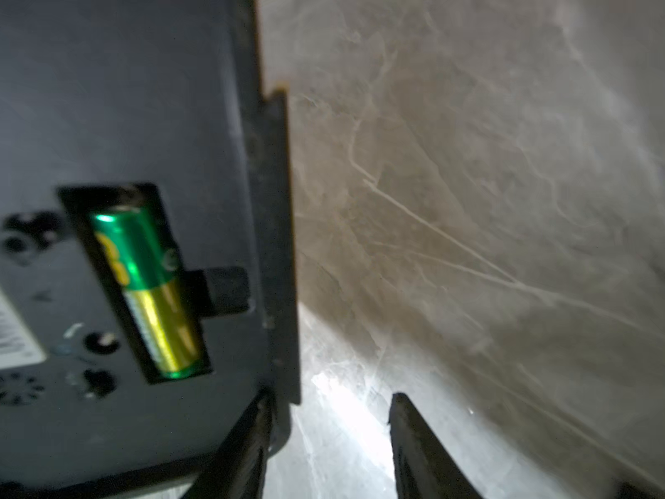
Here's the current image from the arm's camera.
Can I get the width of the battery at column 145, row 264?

1.3 centimeters

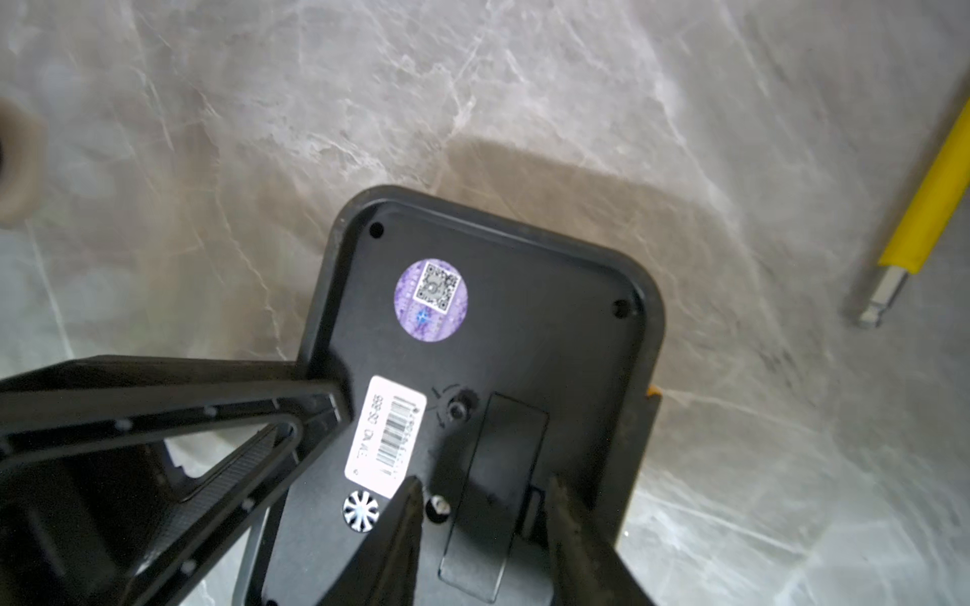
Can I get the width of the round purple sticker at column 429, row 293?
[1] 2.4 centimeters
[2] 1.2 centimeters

1

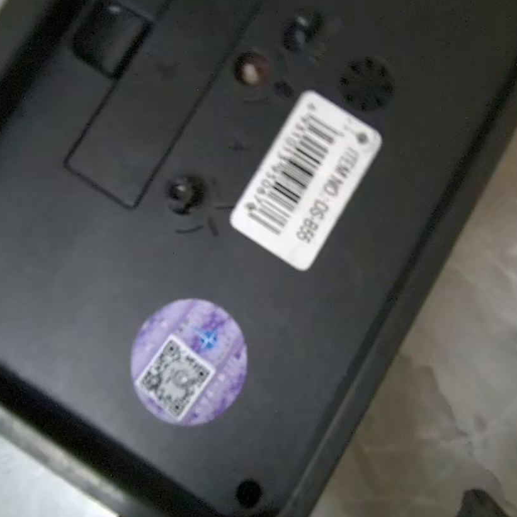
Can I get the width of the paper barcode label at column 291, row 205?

2.0 centimeters

